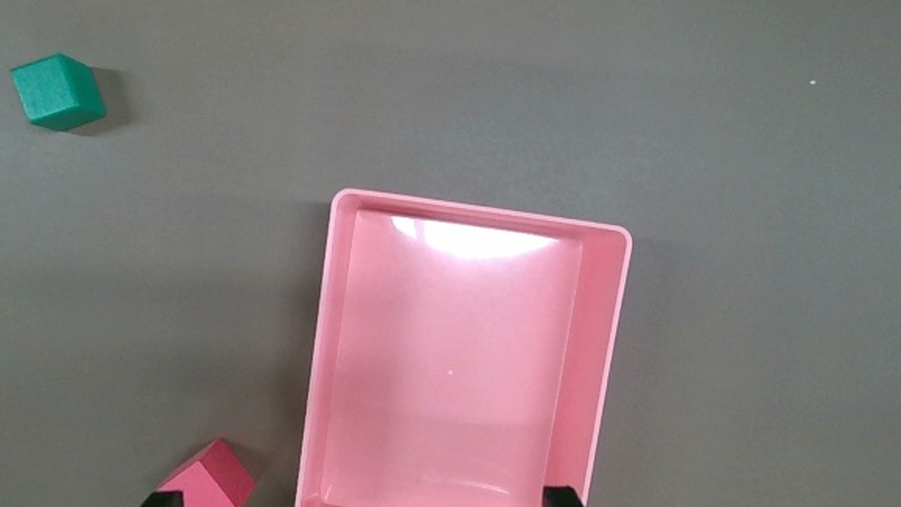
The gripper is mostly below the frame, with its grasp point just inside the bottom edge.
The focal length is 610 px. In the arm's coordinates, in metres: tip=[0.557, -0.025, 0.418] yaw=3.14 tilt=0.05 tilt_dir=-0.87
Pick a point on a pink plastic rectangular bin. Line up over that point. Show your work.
Pink plastic rectangular bin: pixel (468, 318)
Where the gripper would land: (404, 307)
Error right in the picture ≈ 0.061 m
Error up in the picture ≈ -0.012 m
Picture right, in the arm's axes = (cos(yaw), sin(yaw)) = (cos(3.14), sin(3.14)) = (-1.000, 0.002)
Picture up, in the arm's axes = (-sin(yaw), cos(yaw)) = (-0.002, -1.000)
Move = error right * picture right + error up * picture up = 0.061 * (-1.000, 0.002) + (-0.012) * (-0.002, -1.000) = (-0.061, 0.012) m
Target = tip + move = (0.557, -0.025) + (-0.061, 0.012) = (0.496, -0.013) m
Distance to move = sqrt((-0.061)^2 + 0.012^2) = 0.062 m
Already lined up (within 0.02 m)? 0.062 >= 0.02, so no
